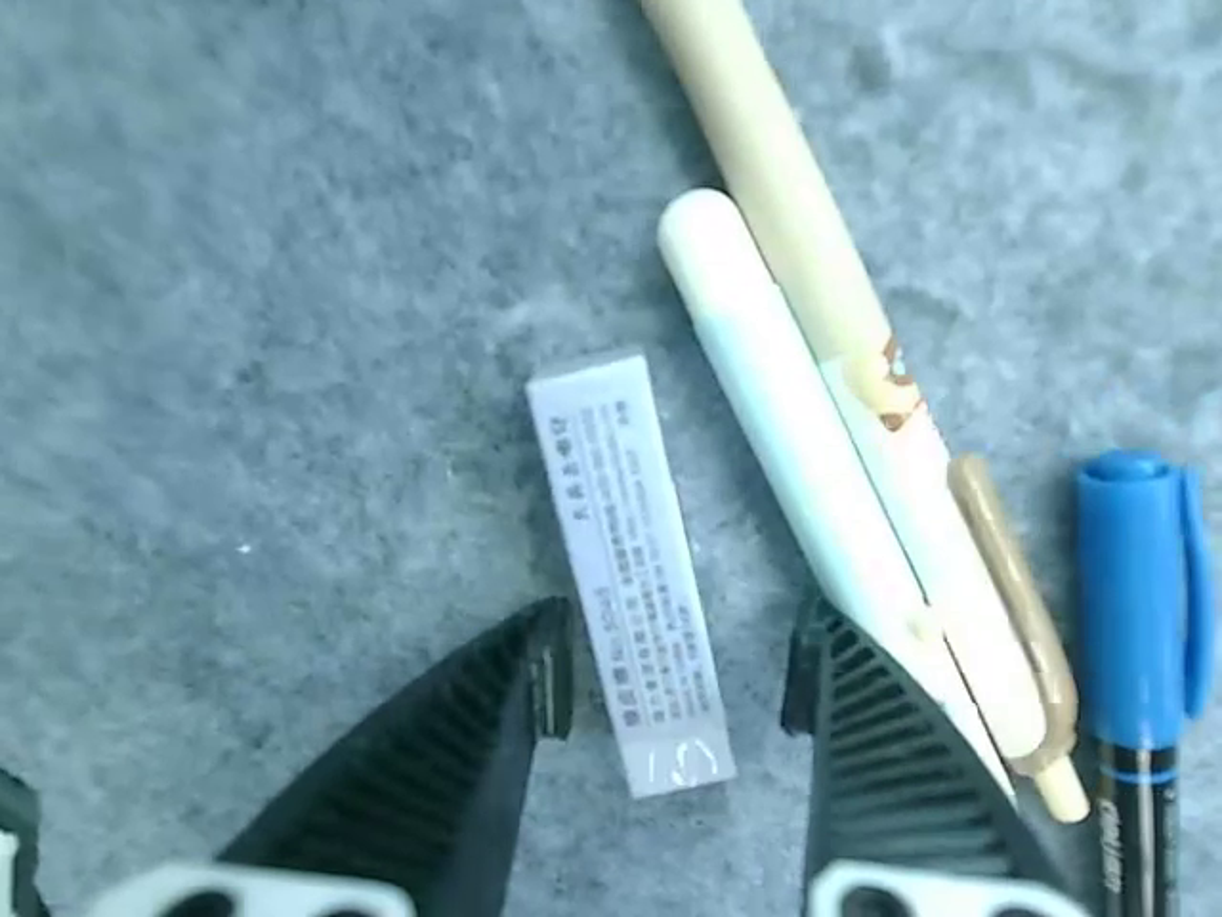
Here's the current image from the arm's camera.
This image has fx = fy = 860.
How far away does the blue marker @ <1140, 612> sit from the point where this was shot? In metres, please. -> Somewhere near 0.116 m.
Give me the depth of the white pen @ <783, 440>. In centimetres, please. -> The white pen @ <783, 440> sits about 11.5 cm away.
